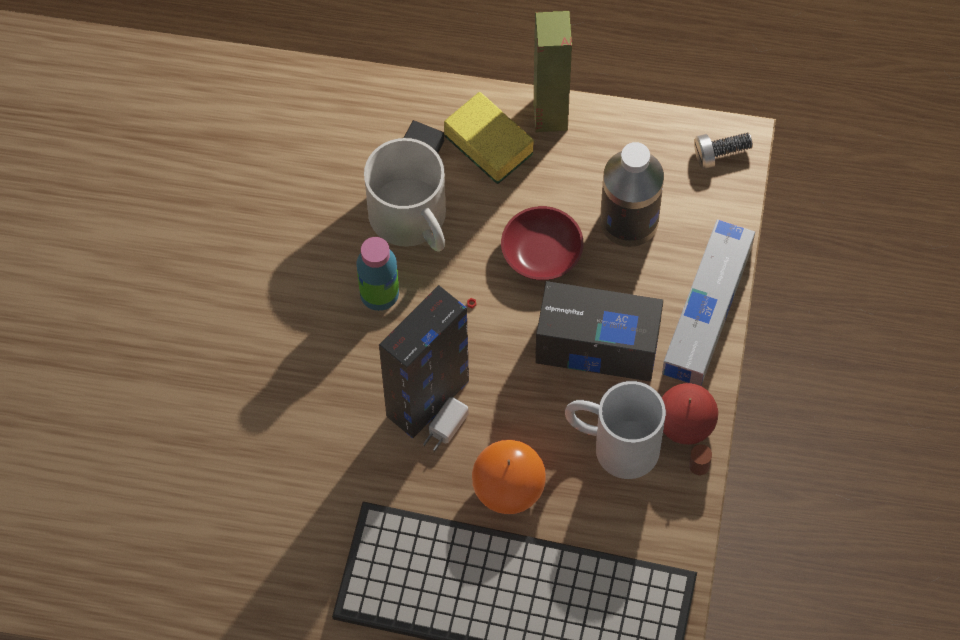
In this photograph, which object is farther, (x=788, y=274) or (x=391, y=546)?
(x=788, y=274)

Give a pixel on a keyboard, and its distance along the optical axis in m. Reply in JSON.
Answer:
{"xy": [501, 585], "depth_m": 2.616}

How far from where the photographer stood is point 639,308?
2685mm

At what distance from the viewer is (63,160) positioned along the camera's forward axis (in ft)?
9.361

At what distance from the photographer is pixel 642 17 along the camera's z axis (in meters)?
3.983

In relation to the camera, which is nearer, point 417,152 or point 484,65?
point 417,152

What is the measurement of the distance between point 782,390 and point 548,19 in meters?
1.146

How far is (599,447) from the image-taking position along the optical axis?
2.660 m

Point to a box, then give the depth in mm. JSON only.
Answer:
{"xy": [425, 361], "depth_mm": 2571}

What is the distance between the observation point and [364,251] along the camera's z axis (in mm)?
2682

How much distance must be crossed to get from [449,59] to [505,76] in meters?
0.093

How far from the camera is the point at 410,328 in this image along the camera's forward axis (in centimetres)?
255.5

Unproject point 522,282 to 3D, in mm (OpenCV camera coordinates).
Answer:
(47, -41, 2783)

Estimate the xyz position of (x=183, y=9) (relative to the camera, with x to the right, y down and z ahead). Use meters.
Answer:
(-0.468, -0.490, 3.996)

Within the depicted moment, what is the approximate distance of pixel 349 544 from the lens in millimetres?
2655

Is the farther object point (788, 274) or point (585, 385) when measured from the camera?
point (788, 274)

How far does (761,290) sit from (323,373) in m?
1.199

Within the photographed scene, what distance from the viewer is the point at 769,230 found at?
382.1cm

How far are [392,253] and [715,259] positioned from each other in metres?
0.352
